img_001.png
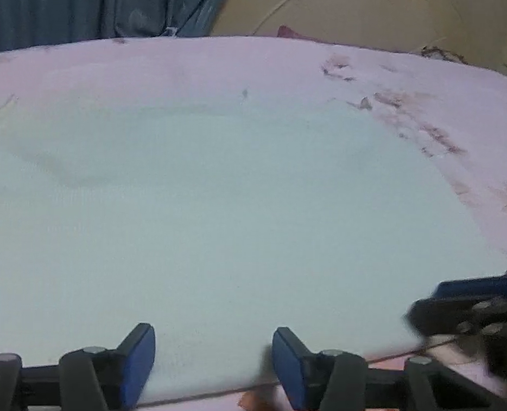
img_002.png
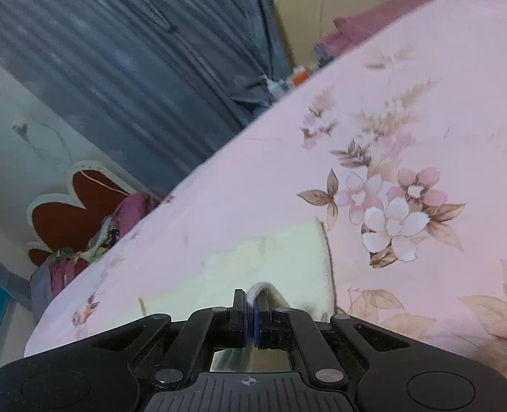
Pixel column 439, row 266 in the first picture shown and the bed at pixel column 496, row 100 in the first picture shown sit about 589mm from each other.
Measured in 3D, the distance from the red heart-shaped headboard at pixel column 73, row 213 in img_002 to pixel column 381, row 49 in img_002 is 2002mm.
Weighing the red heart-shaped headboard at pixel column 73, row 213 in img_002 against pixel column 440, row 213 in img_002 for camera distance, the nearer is pixel column 440, row 213 in img_002.
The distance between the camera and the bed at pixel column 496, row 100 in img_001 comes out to 628mm.
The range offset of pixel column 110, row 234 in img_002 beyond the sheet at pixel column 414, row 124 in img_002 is 1267mm.
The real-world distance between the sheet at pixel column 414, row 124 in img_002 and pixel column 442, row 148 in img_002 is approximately 47mm.
